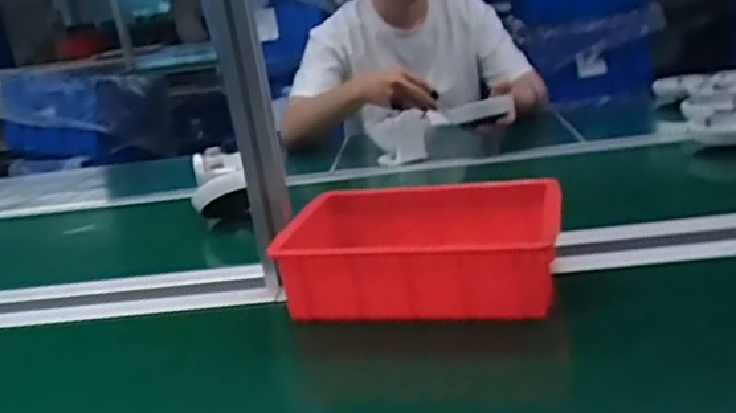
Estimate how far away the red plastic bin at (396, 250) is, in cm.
84.4
